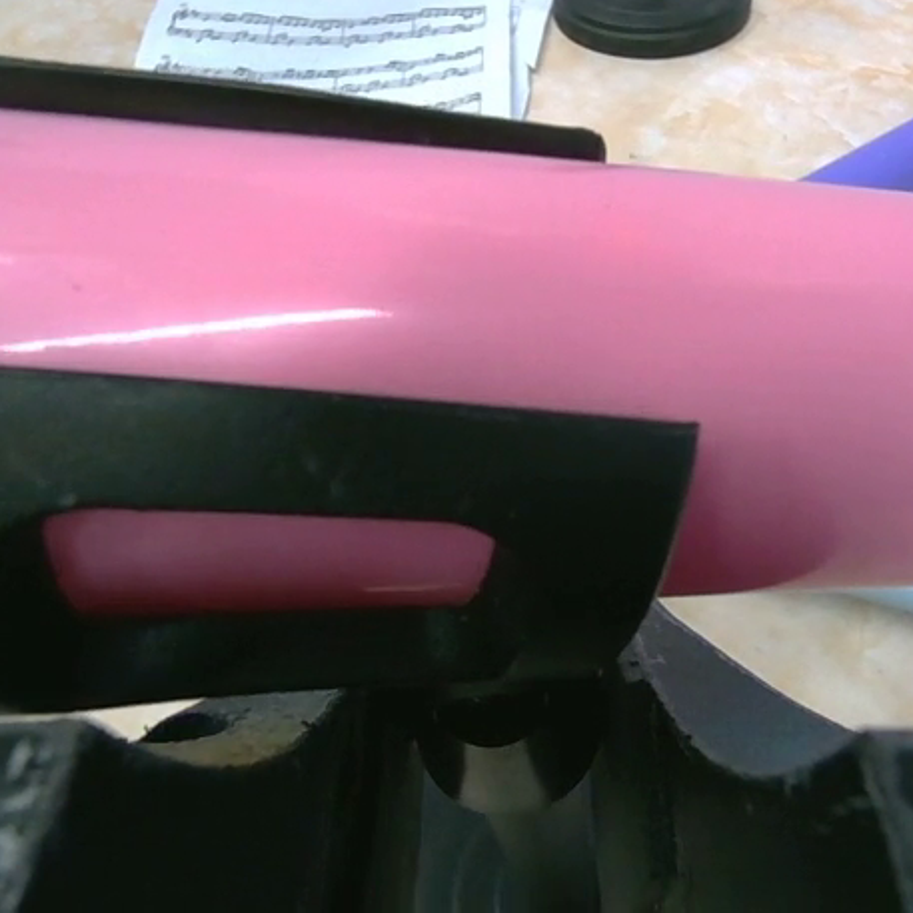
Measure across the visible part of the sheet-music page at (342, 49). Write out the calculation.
Actual span ≈ 20.8 cm
Edges: (140, 47), (508, 52)
Span in pixels = sqrt((508 - 140)^2 + (52 - 47)^2) = 368 px
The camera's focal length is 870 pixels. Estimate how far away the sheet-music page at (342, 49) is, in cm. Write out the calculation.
Depth = focal length * actual span / span in pixels = 870 * 20.8 / 368 = 49.2 cm
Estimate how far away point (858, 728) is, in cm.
24.0
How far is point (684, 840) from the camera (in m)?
0.062
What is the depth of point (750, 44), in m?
0.467
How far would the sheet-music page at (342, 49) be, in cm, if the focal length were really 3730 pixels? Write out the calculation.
Depth = focal length * actual span / span in pixels = 3730 * 20.8 / 368 = 210.8 cm
